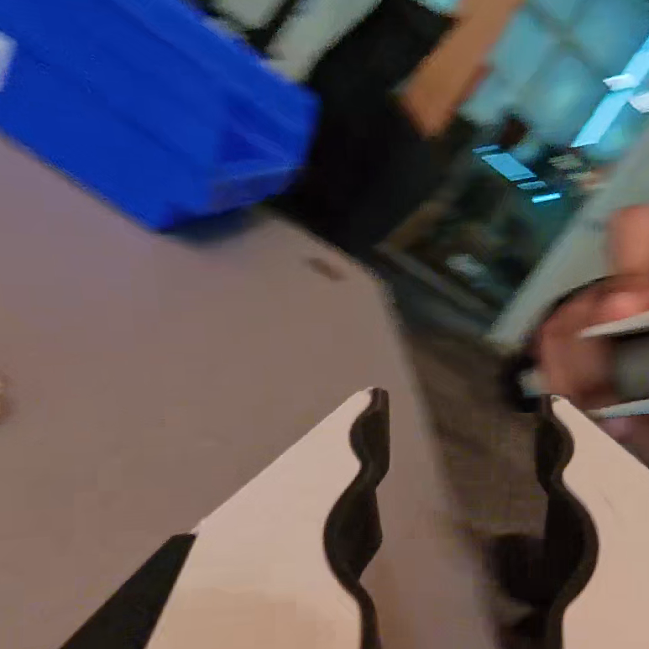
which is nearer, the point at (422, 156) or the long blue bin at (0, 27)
long blue bin at (0, 27)
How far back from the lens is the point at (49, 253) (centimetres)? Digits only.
37.0
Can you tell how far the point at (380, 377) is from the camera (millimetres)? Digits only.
467
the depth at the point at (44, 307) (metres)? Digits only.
0.324
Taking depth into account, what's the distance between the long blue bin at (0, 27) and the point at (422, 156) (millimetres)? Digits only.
2276
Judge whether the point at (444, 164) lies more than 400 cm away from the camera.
no
